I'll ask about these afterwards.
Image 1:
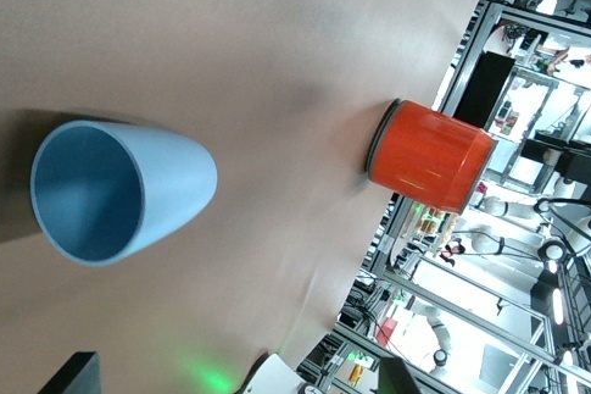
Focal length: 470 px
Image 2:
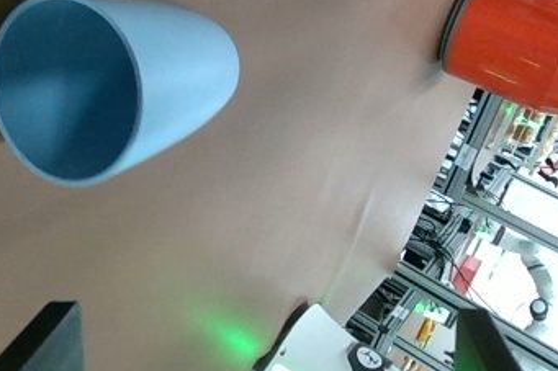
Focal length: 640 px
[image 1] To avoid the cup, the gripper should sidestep right.
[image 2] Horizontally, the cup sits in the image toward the left.
